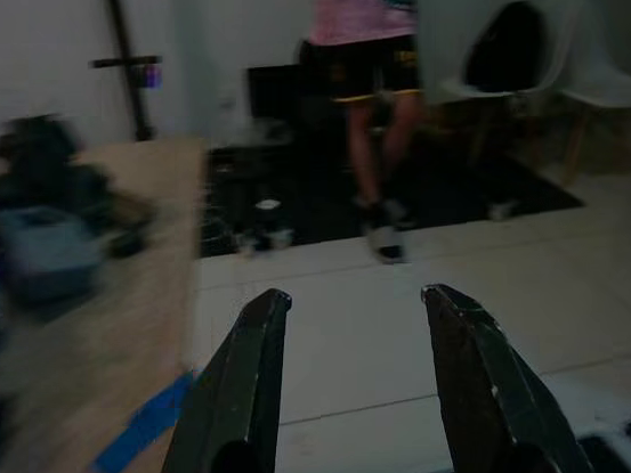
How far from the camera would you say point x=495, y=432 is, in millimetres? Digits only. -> 68
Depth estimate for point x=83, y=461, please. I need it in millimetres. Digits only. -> 200
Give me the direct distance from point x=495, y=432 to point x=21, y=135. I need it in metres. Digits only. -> 0.406
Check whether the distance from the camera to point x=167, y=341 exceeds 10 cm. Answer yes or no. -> Yes
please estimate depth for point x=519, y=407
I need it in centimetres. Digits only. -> 6.7
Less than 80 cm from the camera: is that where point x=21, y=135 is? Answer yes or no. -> Yes
